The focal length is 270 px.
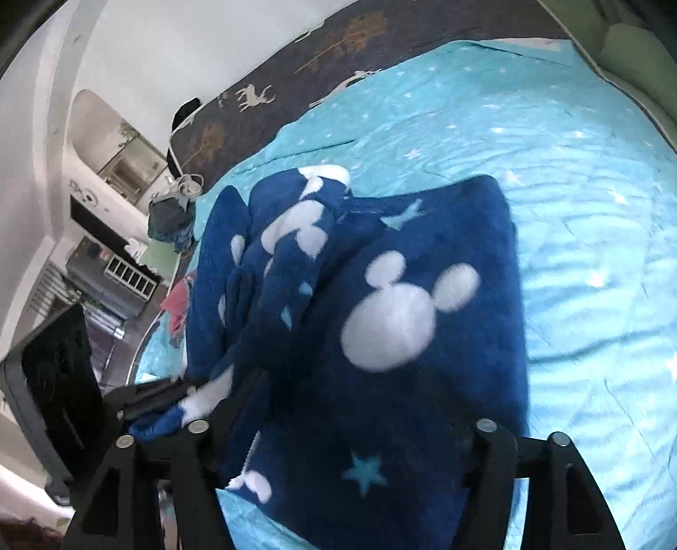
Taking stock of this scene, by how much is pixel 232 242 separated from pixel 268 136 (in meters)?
1.043

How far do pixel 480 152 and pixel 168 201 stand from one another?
1488mm

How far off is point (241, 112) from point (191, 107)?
1.425 feet

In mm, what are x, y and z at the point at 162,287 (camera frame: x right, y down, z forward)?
(-2737, 136, 3601)

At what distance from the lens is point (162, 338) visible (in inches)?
33.91

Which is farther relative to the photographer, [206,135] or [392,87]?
[206,135]

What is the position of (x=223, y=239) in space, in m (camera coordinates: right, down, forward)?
(-0.096, -0.031, 0.211)

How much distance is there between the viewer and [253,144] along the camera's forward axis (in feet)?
3.681

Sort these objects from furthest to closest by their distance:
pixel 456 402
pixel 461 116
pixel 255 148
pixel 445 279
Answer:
pixel 255 148 → pixel 461 116 → pixel 445 279 → pixel 456 402

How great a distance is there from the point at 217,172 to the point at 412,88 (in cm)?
109.3

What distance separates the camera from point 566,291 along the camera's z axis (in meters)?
0.138

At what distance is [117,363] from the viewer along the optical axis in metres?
3.222

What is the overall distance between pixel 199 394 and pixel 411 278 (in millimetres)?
138

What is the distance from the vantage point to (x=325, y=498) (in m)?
0.100

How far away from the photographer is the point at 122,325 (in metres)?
3.573

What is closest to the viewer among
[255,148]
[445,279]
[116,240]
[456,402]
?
[456,402]

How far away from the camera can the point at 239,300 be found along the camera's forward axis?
18.2 centimetres

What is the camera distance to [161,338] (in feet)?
2.861

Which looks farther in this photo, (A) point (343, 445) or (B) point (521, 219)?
(B) point (521, 219)

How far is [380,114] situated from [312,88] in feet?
1.428

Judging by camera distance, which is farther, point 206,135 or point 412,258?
point 206,135

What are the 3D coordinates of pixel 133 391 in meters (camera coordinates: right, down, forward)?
(-0.143, 0.077, 0.136)

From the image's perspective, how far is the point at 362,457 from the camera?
0.106 m
